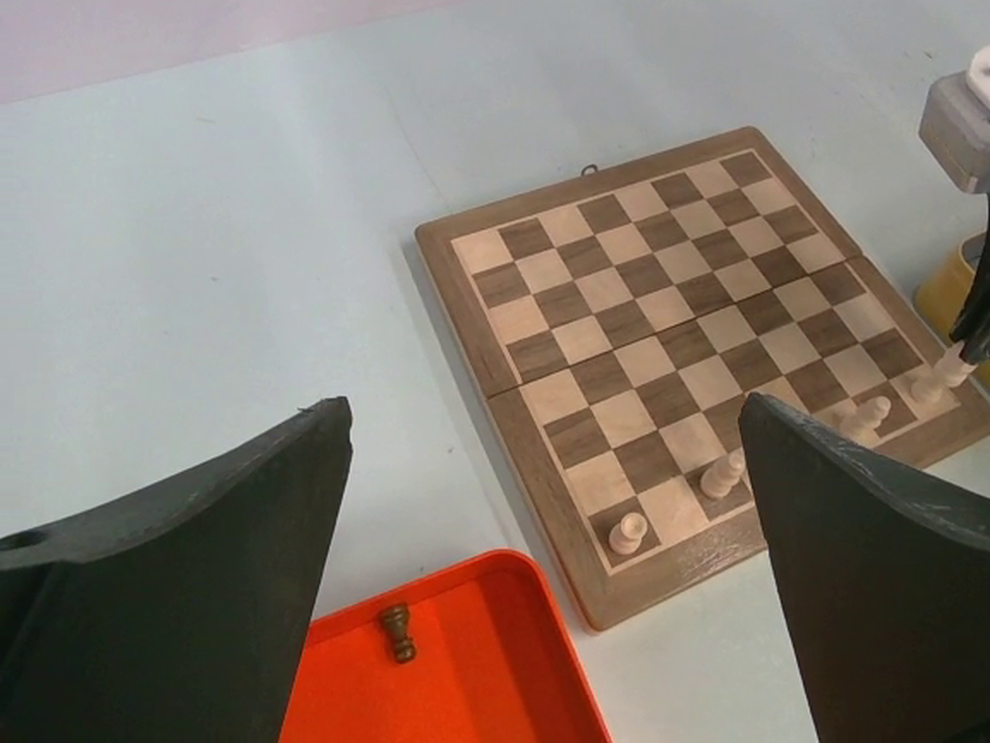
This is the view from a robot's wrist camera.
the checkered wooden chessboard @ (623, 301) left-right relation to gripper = Right
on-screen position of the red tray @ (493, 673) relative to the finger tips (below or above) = Below
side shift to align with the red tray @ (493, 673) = 3.0 cm left
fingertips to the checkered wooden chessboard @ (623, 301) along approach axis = 21.7 cm
